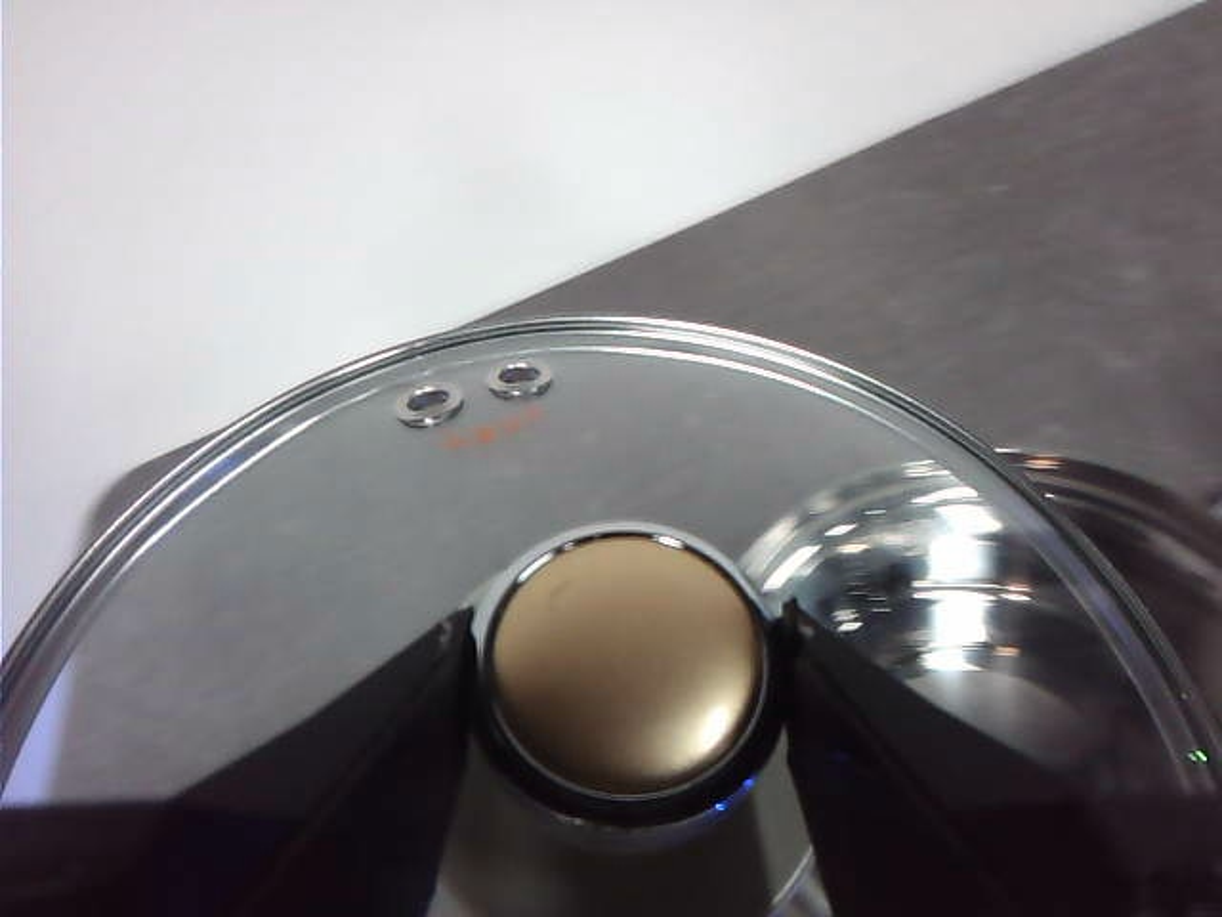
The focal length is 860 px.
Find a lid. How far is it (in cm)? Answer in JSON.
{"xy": [566, 507], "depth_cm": 18.6}
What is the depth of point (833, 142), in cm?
83.6
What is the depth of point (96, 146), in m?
0.610
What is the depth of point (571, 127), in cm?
73.2
